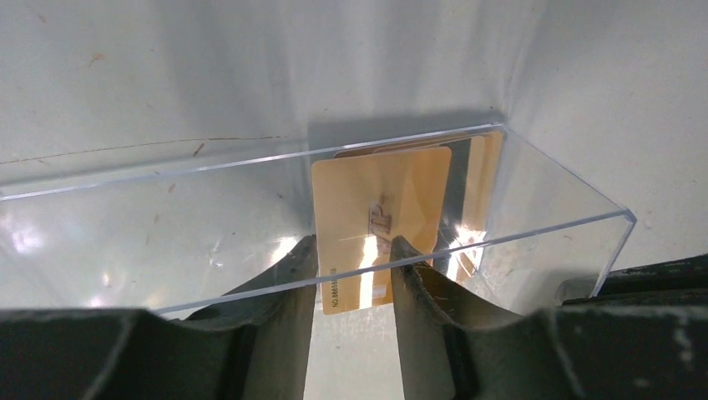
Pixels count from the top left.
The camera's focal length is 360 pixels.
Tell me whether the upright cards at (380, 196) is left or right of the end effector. Right.
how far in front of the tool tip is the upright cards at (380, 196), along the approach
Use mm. Approx. 16 millimetres.
